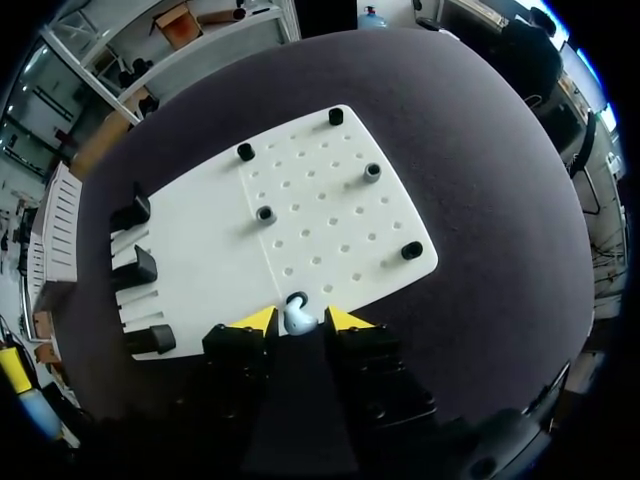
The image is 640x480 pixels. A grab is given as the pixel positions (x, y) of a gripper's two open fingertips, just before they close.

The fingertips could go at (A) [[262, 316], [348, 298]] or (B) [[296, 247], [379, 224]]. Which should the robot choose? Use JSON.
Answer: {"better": "A", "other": "misses"}

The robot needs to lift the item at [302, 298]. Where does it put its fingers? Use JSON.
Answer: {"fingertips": [[276, 327], [325, 291]]}

